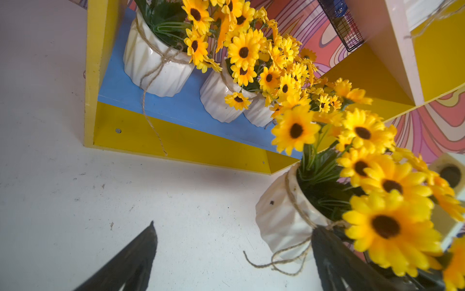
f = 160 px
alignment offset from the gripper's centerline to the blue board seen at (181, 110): Left 8.6 cm / up 1.2 cm.
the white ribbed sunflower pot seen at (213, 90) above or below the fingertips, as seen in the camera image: Above.
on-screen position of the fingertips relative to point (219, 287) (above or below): Above.
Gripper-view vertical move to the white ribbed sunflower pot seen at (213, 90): Up.
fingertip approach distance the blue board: 20.0 cm.
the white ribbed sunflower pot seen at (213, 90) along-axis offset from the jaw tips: 22.3 cm.
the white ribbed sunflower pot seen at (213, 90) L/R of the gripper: Left.
